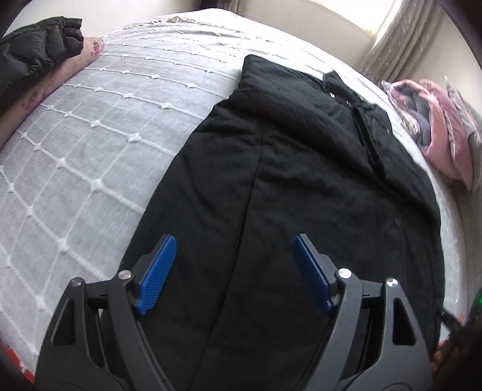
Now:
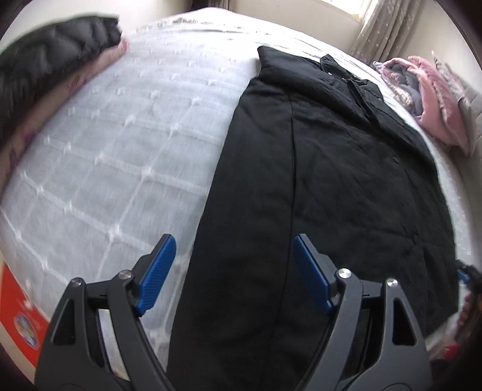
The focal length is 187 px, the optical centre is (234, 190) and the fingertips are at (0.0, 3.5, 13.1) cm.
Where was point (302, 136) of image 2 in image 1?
[264, 210]
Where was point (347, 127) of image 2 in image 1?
[340, 185]
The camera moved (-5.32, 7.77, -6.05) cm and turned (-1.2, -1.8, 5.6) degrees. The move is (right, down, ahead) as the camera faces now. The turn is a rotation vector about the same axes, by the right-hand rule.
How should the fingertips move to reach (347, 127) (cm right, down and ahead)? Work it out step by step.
Same point in image 1: (340, 185)
Lens distortion: too large to triangulate
Depth ≈ 24.2 cm
Right of the camera ≈ 17.7 cm
Down from the camera ≈ -9.8 cm
Offset = (right, down, depth) - fingertips = (17.7, -9.8, 24.2) - (0.0, 3.5, 13.1) = (17.7, -13.3, 11.1) cm
Between the fingers? no
